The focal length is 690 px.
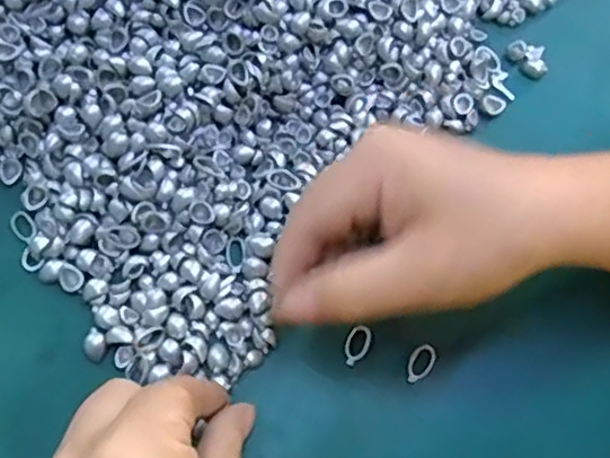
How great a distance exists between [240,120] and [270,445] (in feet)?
0.494

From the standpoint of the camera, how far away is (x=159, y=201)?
1.053ft

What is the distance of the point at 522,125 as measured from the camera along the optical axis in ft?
1.168

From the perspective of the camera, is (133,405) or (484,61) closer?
(133,405)

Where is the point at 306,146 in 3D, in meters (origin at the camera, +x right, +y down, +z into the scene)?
(0.001, -0.041, 0.340)

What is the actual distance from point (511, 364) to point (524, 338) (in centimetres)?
1.4

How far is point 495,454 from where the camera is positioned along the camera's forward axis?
0.951ft

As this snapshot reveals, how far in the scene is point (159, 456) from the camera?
216 millimetres

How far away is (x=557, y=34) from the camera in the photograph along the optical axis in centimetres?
37.5

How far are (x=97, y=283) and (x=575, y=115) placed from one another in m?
0.254

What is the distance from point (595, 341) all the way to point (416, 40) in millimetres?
170

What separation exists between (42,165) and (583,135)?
0.269 meters

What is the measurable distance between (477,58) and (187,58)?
5.90 inches

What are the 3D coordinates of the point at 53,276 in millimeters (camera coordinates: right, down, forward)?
(-112, 21, 309)

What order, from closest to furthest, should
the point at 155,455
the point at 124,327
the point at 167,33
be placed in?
1. the point at 155,455
2. the point at 124,327
3. the point at 167,33

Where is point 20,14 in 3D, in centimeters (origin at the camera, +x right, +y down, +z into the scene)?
(-13.7, -10.4, 33.3)

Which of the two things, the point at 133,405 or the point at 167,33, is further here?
the point at 167,33

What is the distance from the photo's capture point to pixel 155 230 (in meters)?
0.314

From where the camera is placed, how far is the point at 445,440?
29.0 centimetres

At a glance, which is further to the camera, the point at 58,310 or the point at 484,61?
the point at 484,61

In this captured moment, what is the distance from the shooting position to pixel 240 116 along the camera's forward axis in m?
0.336

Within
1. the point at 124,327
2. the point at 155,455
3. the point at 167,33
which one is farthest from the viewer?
the point at 167,33

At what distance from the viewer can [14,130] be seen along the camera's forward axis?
324 mm
